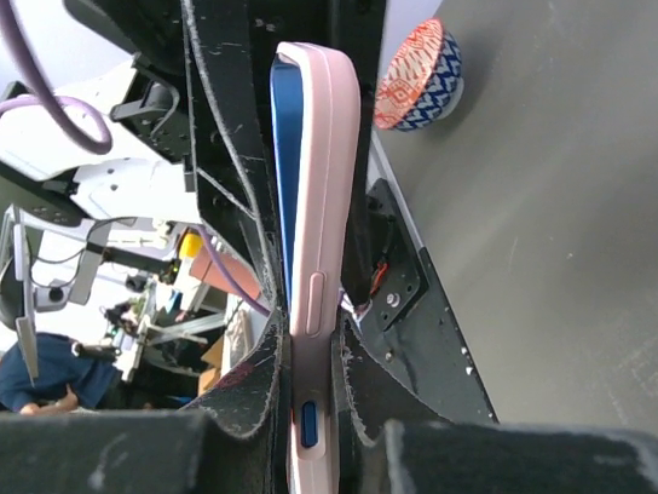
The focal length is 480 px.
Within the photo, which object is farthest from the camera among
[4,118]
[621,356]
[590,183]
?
[4,118]

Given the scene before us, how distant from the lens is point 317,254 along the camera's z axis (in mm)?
108

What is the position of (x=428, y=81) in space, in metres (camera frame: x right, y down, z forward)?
(0.092, -0.152, 0.437)

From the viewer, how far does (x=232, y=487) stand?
0.047 m

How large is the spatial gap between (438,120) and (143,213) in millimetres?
324

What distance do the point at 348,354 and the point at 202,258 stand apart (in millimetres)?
790

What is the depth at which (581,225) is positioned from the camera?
29.8 centimetres

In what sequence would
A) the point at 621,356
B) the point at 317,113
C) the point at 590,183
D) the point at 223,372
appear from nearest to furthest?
the point at 317,113 → the point at 621,356 → the point at 590,183 → the point at 223,372

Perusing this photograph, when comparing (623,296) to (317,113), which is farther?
(623,296)

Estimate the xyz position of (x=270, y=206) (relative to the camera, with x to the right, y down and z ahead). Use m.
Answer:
(-0.021, -0.014, 0.166)

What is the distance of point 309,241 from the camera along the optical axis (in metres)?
0.106

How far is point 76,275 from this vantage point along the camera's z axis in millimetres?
813

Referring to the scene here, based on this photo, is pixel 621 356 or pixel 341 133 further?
pixel 621 356

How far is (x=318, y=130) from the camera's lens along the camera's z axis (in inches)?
3.84

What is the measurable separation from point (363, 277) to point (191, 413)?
0.141m

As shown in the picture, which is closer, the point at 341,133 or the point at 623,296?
the point at 341,133

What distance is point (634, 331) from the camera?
245 mm

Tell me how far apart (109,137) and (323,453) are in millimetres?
299

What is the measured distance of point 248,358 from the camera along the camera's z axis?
0.101 meters

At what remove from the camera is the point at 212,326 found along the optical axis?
9.519 ft

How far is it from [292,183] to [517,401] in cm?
25.0

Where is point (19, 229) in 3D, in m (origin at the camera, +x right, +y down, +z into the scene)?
(-0.423, -0.024, 0.643)

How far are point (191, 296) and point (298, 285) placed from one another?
4.509 feet
